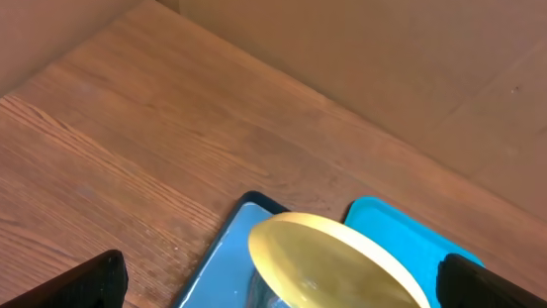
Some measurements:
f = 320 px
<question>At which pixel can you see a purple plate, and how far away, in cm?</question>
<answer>I can't tell, because I don't see any purple plate.</answer>
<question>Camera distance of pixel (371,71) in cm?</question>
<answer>Roughly 65.7 cm</answer>
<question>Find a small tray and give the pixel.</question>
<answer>(217,271)</answer>
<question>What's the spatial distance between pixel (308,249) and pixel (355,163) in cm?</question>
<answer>Roughly 40.9 cm</answer>
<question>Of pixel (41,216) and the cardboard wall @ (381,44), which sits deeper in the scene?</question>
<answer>The cardboard wall @ (381,44)</answer>
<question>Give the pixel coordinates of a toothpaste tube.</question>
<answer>There isn't a toothpaste tube in this view.</answer>
